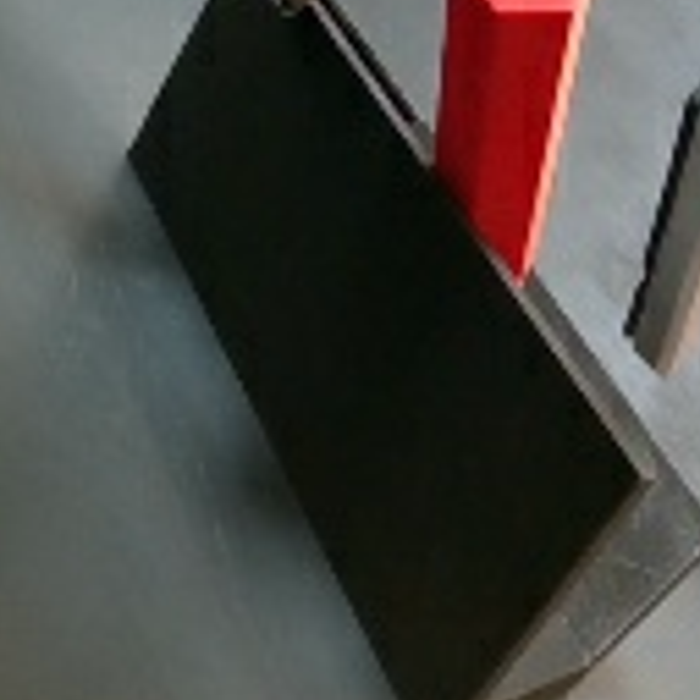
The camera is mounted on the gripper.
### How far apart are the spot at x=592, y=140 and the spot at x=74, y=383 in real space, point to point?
Estimated: 0.35 m.

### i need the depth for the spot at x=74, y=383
0.14 m or so.

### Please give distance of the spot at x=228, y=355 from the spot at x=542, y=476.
Somewhere around 0.07 m.

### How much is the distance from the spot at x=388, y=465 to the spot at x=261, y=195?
0.05 m

